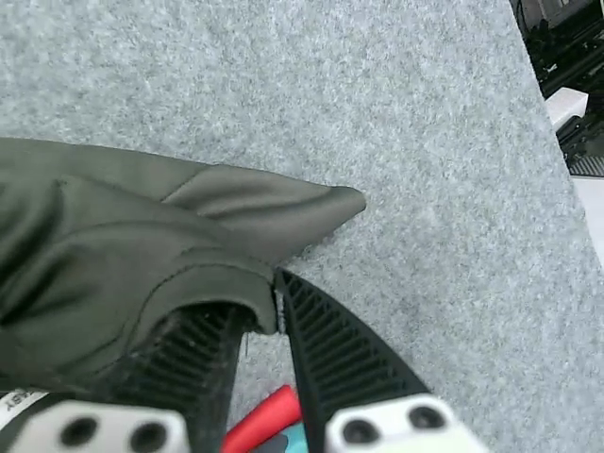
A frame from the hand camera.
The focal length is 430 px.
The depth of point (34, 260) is 16.4 cm.
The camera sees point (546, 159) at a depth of 29.0 cm.
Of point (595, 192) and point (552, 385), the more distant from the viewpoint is point (595, 192).
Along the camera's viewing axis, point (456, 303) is 27.6 cm out.
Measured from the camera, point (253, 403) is 23.4 cm away.
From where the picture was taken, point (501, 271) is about 28.6 cm away.
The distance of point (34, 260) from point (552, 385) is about 34.7 cm.
